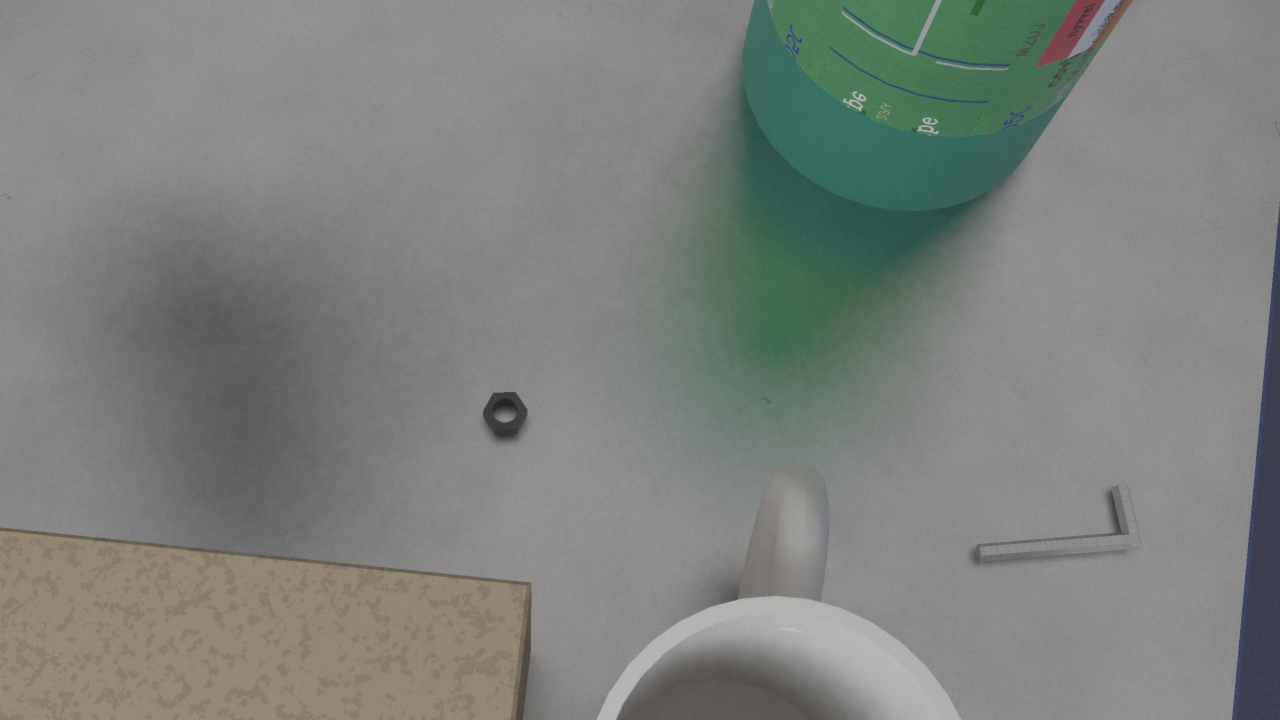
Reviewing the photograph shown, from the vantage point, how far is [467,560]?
0.333 m

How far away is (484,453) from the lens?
34.3 centimetres

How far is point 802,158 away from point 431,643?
18.3cm

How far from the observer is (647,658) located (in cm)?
24.0

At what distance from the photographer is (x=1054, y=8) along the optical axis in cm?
29.2

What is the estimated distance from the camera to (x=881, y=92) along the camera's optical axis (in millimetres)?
329

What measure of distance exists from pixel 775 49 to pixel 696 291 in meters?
0.065

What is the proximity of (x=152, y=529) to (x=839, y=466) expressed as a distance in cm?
16.9

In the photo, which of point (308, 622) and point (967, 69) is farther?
point (967, 69)

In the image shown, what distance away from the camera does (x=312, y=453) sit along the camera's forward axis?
340 millimetres

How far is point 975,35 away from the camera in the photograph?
300 millimetres

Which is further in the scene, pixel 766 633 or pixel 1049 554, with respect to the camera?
pixel 1049 554

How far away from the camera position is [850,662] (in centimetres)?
26.3

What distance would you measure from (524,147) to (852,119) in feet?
0.296

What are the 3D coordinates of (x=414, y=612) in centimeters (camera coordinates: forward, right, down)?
(24.9, -4.1, 4.6)

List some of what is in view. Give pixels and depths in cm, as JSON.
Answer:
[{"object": "mug", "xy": [779, 638], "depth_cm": 26.7}]

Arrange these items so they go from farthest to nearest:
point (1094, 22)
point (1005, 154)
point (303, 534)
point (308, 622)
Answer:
point (1005, 154) > point (303, 534) > point (1094, 22) > point (308, 622)

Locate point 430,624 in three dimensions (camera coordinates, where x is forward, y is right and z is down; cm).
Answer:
(24.8, -3.8, 4.8)
